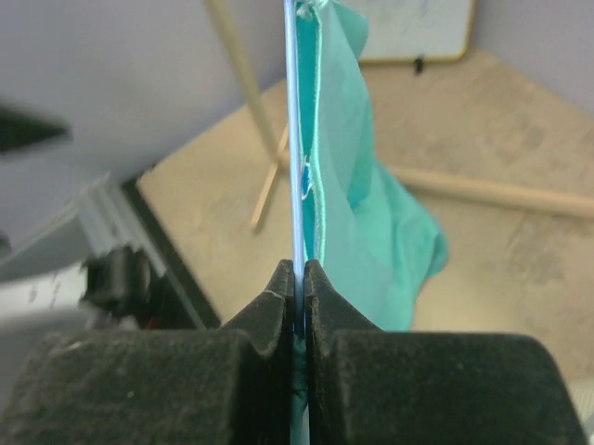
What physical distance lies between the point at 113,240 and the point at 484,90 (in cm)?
74.4

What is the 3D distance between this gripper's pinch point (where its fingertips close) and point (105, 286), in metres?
0.408

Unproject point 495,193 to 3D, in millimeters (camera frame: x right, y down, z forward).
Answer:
(295, -53, 556)

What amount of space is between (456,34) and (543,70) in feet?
0.553

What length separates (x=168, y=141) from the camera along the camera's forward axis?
750 mm

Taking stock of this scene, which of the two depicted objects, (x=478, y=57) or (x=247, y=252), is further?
(x=478, y=57)

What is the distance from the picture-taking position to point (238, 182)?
26.65 inches

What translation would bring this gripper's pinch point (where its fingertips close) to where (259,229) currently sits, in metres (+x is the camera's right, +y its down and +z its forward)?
(-0.074, -0.012, 0.480)

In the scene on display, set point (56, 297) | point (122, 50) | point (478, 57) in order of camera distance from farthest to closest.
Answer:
point (478, 57) → point (122, 50) → point (56, 297)

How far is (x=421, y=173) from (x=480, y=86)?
25.6 cm

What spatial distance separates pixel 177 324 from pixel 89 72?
16.66 inches

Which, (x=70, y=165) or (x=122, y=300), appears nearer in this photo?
(x=122, y=300)

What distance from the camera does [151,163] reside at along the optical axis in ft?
2.507

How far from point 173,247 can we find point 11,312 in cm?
24.4

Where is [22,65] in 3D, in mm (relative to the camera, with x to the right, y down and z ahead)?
(-399, -231, 512)

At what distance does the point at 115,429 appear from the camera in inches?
1.15

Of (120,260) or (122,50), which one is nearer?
(120,260)

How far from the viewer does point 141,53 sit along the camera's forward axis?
59.7 centimetres

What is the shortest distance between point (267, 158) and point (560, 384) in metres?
0.679

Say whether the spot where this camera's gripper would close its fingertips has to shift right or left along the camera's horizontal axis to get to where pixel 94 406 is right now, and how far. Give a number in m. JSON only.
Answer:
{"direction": "left", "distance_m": 0.017}

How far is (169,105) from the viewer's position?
693 millimetres

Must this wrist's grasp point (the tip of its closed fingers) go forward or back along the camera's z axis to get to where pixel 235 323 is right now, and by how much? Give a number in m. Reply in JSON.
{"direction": "back", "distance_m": 0.066}

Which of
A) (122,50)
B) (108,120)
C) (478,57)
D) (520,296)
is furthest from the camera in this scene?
(478,57)

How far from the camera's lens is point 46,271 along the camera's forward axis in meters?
0.668

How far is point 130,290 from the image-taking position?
468mm

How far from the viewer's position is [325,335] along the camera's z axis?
0.240 ft

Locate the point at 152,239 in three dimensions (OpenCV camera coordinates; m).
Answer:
(-0.272, 0.022, 0.655)
